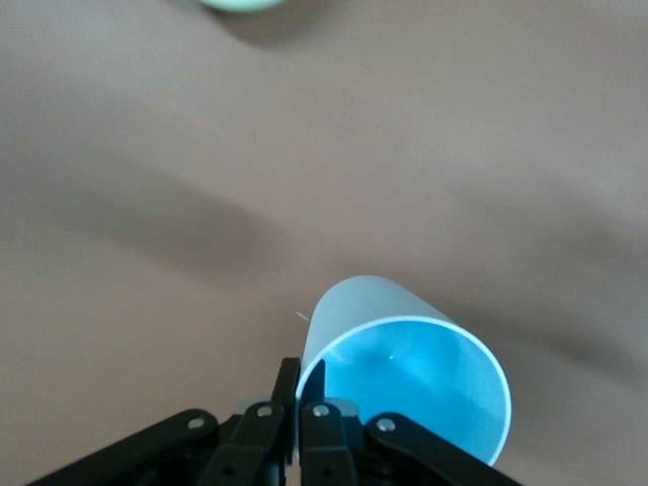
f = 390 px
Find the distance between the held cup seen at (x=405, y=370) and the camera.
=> Roughly 20.7 cm
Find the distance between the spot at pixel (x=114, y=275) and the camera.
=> Roughly 37.5 cm
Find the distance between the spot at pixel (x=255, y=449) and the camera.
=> Roughly 9.4 cm
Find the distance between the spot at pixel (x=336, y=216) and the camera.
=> Roughly 38.0 cm
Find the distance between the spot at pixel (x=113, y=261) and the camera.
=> Roughly 37.2 cm
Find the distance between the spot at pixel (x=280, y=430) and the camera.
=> Roughly 11.2 cm
